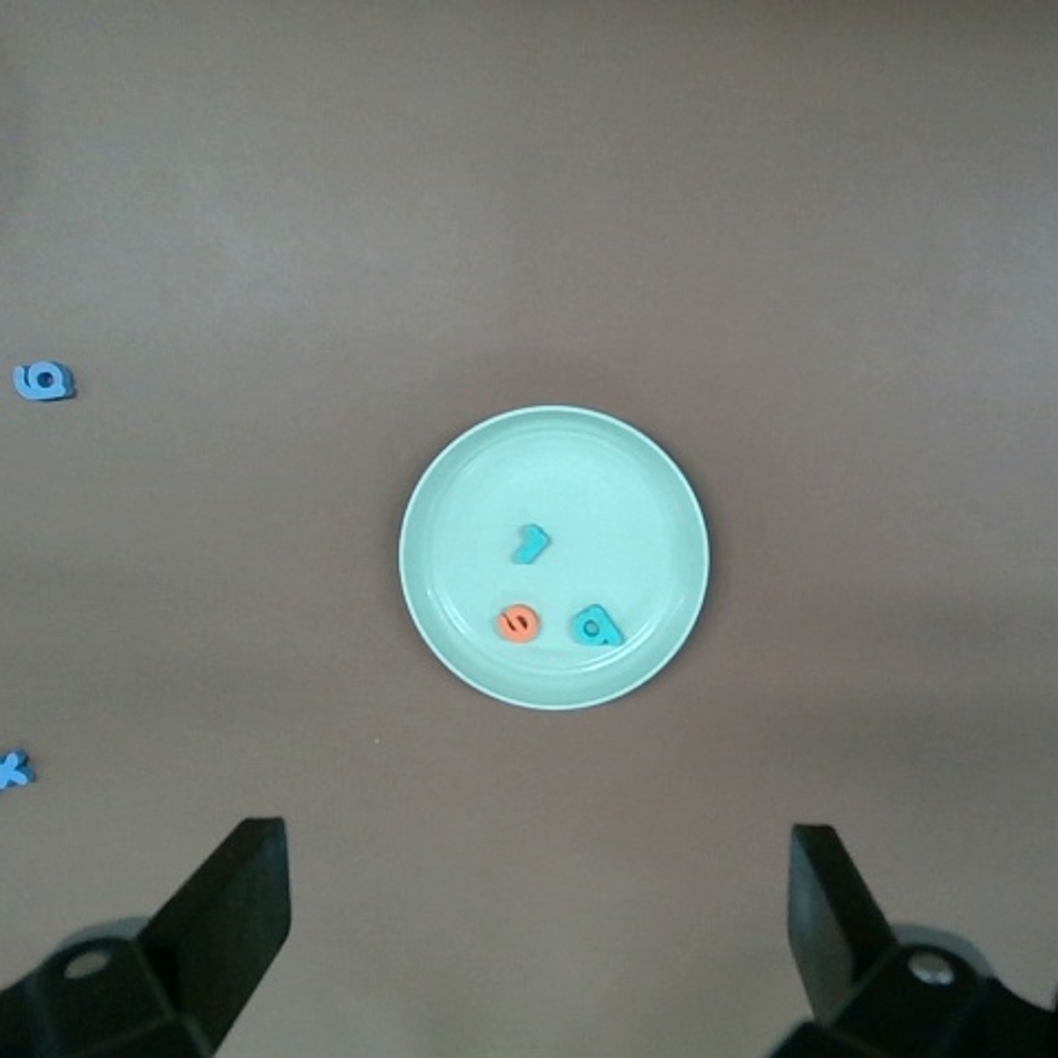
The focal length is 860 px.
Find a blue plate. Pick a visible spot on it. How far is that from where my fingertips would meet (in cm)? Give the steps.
Where the fingertips would meet: at (546, 843), depth ≈ 16.4 cm
Blue plate: at (556, 512), depth ≈ 56.5 cm
Ahead = object depth - fingertip depth = 56.5 - 16.4 = 40.1 cm
Right of the fingertips ≈ -2.0 cm
Down from the fingertips ≈ -7.3 cm
Distance = √(ahead² + right² + down²) = √(40.1² + (-2.0)² + (-7.3)²) = 40.8 cm
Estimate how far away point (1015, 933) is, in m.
0.609
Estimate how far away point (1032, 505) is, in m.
0.561
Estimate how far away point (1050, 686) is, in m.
0.580
